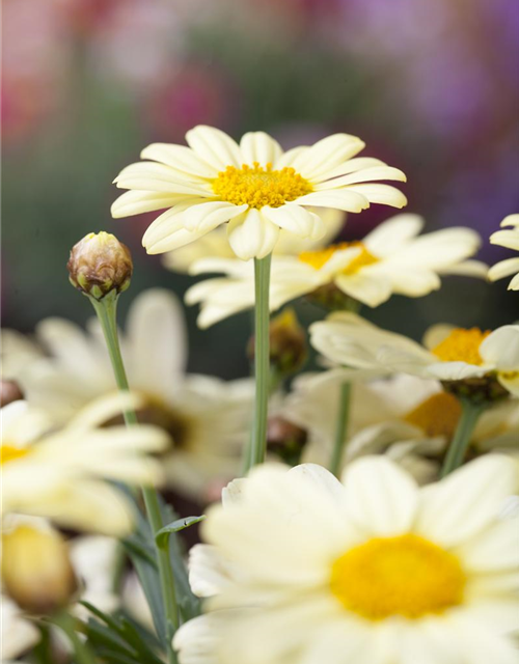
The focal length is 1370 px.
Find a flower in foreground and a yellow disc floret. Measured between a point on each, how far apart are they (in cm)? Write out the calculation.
Flower in foreground: pixel (346, 269), depth ≈ 23.6 cm
Yellow disc floret: pixel (398, 578), depth ≈ 15.2 cm
Difference in the image plane ≈ 3.8 cm
Depth difference = 23.6 - 15.2 = 8.4 cm
Straight-line distance = √(difference in the image plane² + depth difference²) = √(3.8² + 8.4²) = 9.2 cm
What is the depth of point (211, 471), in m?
0.278
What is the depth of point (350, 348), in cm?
21.0
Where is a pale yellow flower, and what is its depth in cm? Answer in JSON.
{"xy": [249, 188], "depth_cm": 19.4}
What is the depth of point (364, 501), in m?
0.161
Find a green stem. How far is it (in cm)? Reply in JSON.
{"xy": [146, 493], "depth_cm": 18.8}
